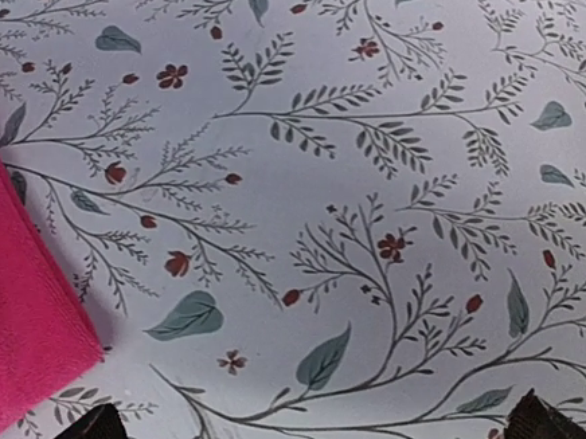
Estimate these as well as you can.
(1) How far is the surface at (282, 415) from the surface at (67, 74)? Round it. Write numbers in words.
Solution: eight inches
(2) Does the surface at (67, 57) or the surface at (571, 412) sit farther from the camera?
Solution: the surface at (67, 57)
(3) 4 inches: is the surface at (264, 270) farther than that from the camera? Write 1 for yes and 0 for no.
Solution: 1
